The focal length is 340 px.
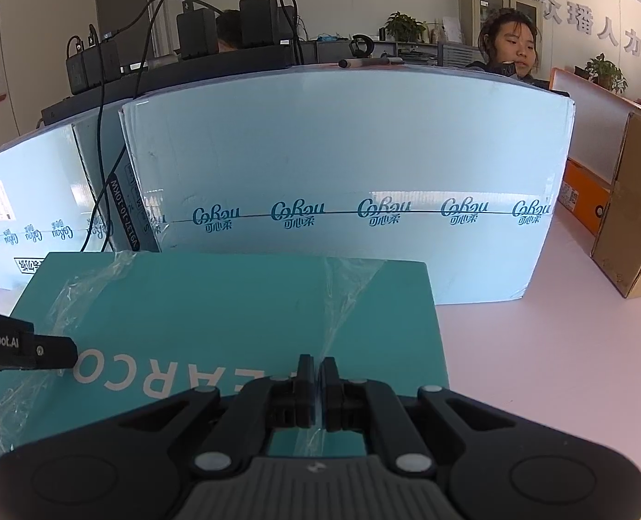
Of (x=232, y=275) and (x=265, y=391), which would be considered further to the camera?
(x=232, y=275)

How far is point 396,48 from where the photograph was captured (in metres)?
2.782

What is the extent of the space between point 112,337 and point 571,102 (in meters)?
0.414

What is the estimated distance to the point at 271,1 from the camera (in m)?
0.292

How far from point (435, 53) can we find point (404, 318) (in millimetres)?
3414

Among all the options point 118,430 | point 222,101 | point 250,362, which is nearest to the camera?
point 118,430

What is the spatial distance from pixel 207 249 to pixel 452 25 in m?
3.507

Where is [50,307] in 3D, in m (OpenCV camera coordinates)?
(-0.168, 0.027, 0.163)

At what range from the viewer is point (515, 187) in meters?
0.298

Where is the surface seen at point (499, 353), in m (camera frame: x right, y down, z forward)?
(0.197, 0.100, 0.329)

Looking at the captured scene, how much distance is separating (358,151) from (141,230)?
0.298 m

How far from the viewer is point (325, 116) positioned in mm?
271

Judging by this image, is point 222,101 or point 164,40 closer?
point 222,101

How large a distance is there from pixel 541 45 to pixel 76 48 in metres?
3.854

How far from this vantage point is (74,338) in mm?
150

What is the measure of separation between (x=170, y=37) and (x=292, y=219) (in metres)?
3.789

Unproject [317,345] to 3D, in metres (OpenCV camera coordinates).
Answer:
(-0.001, 0.040, 0.157)

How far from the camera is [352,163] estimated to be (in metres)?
0.294

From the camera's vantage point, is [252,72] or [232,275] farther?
[252,72]

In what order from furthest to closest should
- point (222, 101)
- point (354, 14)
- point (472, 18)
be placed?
point (354, 14), point (472, 18), point (222, 101)

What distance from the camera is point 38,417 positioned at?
114 mm

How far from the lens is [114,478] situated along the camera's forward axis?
1.65 inches

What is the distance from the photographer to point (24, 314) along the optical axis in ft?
0.514
